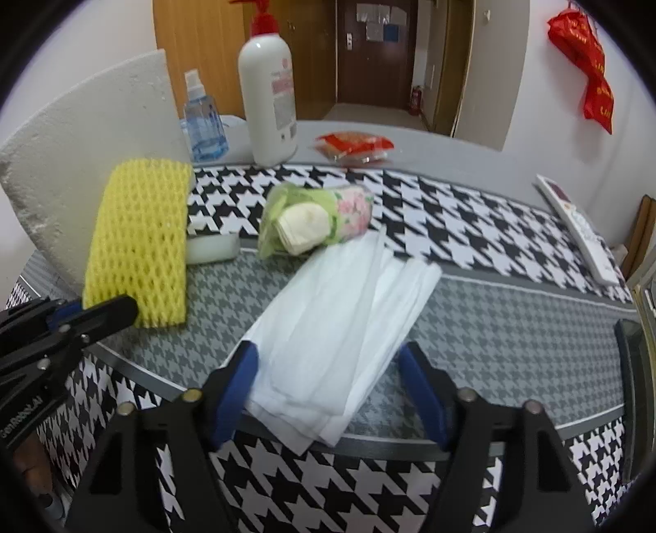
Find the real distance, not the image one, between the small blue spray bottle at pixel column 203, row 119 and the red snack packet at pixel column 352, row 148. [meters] 0.189 m
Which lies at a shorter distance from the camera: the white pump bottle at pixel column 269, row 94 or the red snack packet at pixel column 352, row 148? The white pump bottle
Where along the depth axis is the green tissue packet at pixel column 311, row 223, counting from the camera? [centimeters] 14.0 cm
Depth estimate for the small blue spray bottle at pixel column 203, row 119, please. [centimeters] 23.5 cm
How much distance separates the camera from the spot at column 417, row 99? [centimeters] 255.3 cm
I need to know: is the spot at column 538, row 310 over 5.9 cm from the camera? Yes
